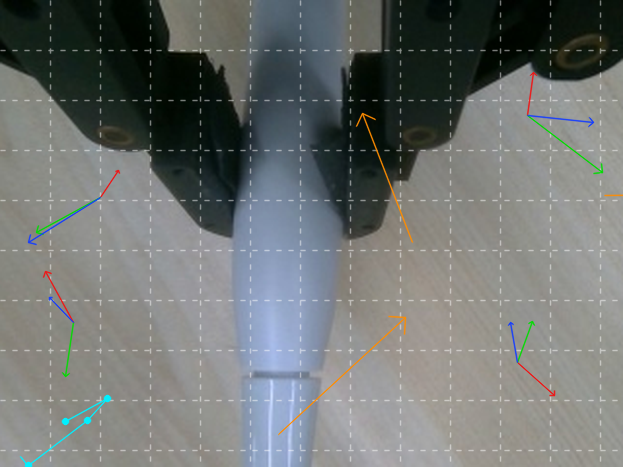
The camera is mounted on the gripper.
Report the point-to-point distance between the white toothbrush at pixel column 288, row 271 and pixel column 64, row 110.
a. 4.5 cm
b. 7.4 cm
a.
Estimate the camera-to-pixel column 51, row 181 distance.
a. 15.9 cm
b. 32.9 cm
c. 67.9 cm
a.
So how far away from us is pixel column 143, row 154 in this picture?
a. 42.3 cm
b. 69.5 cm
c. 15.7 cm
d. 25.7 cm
c.
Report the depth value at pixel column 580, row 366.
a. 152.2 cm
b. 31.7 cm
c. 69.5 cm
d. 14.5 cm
d.
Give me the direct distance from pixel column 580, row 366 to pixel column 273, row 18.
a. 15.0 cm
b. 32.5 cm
a.
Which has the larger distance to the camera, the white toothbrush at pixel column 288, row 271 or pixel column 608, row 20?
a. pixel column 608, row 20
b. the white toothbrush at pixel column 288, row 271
b.
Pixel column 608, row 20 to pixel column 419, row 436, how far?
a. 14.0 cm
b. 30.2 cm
a.
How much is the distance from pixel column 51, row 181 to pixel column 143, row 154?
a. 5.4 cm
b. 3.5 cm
b.
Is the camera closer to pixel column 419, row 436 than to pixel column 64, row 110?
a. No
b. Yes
a.
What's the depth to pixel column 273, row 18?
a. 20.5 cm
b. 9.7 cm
b.
